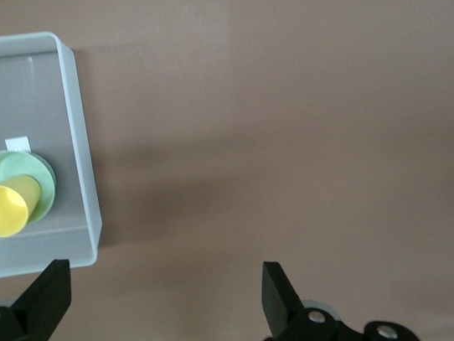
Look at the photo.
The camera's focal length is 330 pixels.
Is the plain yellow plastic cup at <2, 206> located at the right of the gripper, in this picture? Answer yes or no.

no

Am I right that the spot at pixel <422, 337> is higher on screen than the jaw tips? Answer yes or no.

no

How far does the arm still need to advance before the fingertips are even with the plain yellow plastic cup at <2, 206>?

29.3 centimetres

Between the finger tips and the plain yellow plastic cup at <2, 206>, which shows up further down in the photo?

the finger tips

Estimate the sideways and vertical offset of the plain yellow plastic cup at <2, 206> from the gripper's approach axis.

25.6 centimetres to the left, 5.4 centimetres down

